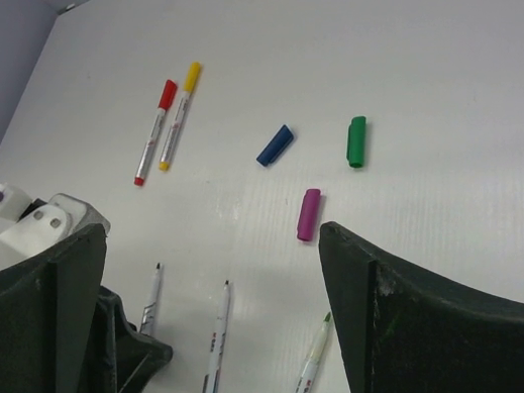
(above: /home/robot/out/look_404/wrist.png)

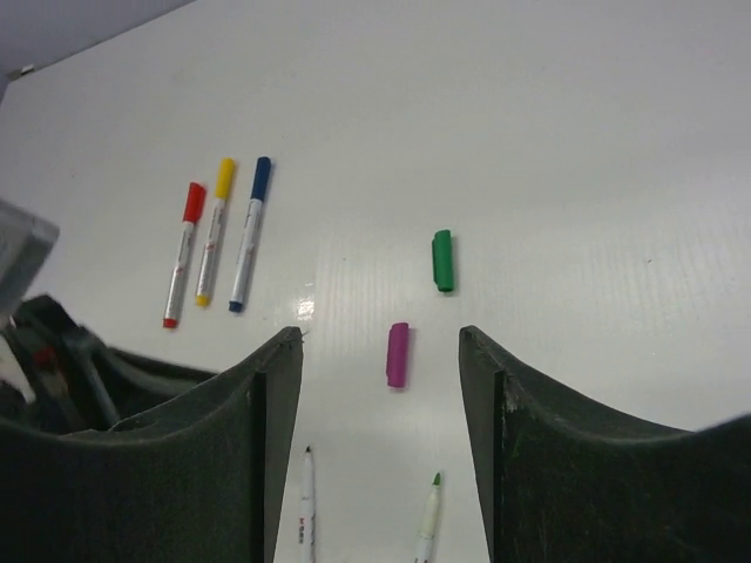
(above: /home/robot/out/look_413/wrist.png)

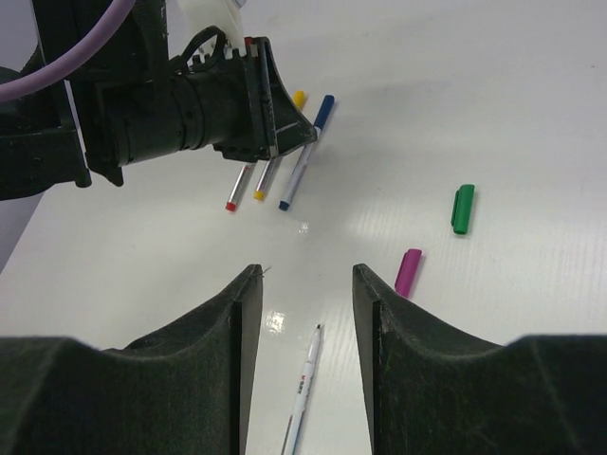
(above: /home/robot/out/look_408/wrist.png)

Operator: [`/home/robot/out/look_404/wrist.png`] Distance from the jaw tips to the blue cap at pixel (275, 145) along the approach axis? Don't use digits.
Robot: Seventeen centimetres.
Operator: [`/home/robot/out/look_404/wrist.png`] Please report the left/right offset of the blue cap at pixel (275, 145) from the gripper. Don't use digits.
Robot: Six centimetres to the right.
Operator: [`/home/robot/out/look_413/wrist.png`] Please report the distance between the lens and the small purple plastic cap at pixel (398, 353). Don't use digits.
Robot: Thirty centimetres.
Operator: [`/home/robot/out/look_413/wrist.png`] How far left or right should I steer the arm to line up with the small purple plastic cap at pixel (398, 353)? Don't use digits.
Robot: One centimetre to the right.
